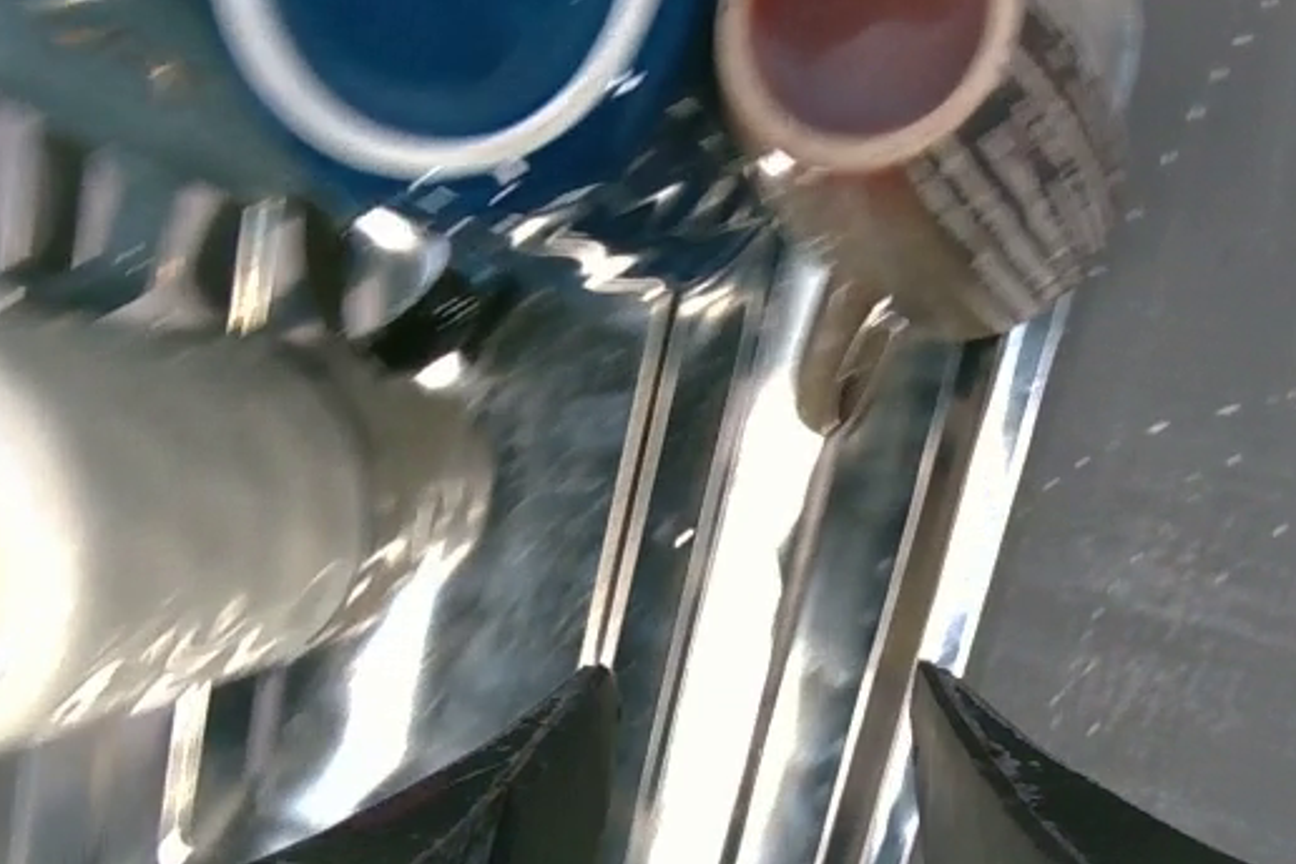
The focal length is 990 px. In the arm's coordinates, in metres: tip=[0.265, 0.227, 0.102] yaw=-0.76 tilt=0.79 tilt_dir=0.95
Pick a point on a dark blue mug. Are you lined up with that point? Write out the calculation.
Dark blue mug: pixel (438, 21)
Where the gripper would land if lowered straight down: (818, 604)
Gap right in the image ~ -0.051 m
Gap up in the image ~ 0.100 m
Image right, in the arm's axes = (cos(yaw), sin(yaw)) = (cos(-0.76), sin(-0.76)) = (0.725, -0.689)
Image up, in the arm's axes = (-sin(yaw), cos(yaw)) = (0.689, 0.725)
Move = gap right * image right + gap up * image up = -0.051 * (0.725, -0.689) + 0.100 * (0.689, 0.725) = (0.032, 0.108) m
Target = tip + move = (0.265, 0.227) + (0.032, 0.108) = (0.297, 0.335) m
Length of the move = sqrt(0.032**2 + 0.108**2) = 0.113 m
Lined up (within 0.02 m)? 0.113 >= 0.02, so no
